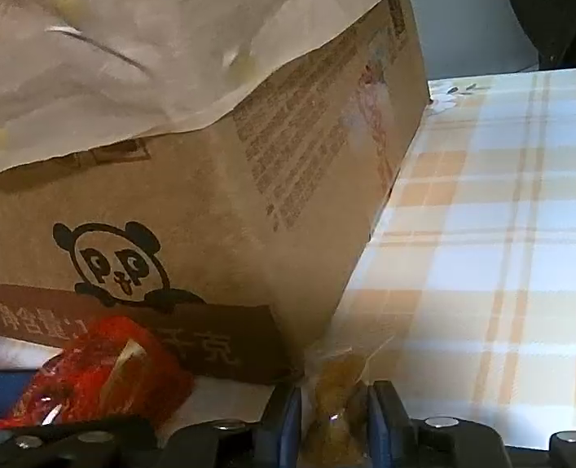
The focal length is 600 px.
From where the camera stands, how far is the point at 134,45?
13.1 centimetres

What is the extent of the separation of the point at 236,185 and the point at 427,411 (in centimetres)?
8.2

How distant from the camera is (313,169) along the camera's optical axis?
192mm

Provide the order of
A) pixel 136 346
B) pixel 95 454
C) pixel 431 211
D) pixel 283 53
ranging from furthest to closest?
1. pixel 431 211
2. pixel 136 346
3. pixel 283 53
4. pixel 95 454

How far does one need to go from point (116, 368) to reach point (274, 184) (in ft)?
0.246

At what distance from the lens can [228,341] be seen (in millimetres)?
187

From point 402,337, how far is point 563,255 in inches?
2.60

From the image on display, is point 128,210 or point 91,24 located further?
point 128,210

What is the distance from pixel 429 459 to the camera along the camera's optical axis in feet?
0.299

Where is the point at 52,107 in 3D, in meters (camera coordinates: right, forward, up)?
(-0.062, 0.150, 0.033)

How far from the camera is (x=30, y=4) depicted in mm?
133

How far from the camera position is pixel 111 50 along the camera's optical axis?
5.28 inches

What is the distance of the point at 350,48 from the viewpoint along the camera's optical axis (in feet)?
0.722

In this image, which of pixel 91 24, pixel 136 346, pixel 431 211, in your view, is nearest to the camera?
pixel 91 24

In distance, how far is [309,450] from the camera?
140 mm

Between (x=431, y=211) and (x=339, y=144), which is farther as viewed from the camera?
(x=431, y=211)

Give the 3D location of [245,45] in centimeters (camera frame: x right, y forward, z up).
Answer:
(-1.1, 14.9, 4.8)

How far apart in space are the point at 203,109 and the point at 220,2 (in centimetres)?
2.7

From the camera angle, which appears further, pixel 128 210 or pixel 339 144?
pixel 339 144

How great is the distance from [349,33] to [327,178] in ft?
0.195

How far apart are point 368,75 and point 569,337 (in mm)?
129

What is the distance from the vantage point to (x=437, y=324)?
0.192m

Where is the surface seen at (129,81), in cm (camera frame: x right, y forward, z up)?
(-3.8, 13.7, 3.6)
